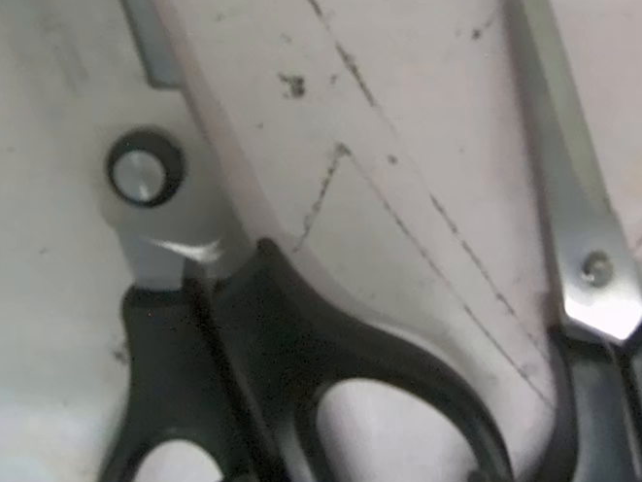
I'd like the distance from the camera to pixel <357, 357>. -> 3.8 inches
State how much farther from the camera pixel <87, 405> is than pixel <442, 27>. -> 0.9 inches
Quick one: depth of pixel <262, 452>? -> 4.1 inches
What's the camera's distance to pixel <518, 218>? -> 3.8 inches
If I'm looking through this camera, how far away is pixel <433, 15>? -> 3.3 inches
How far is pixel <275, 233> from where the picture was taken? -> 3.7 inches
